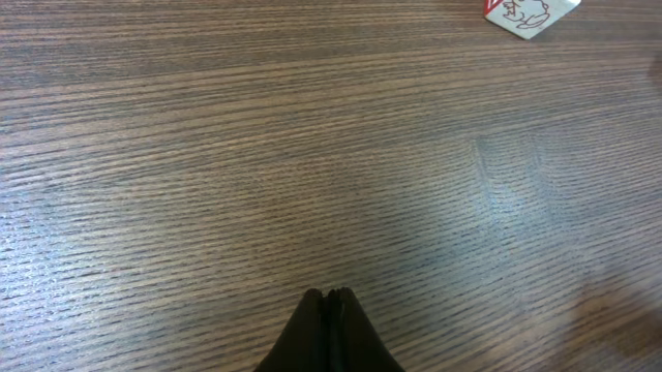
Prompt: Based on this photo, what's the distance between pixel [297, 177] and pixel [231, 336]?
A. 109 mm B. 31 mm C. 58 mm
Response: C.

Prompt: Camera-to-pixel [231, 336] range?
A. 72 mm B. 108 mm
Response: B.

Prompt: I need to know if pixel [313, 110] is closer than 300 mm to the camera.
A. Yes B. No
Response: A.

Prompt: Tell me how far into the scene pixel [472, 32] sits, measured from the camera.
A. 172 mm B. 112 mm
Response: A.

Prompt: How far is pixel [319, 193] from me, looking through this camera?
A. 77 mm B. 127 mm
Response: B.

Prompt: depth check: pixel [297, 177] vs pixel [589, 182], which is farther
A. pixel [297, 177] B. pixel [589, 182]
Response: B.

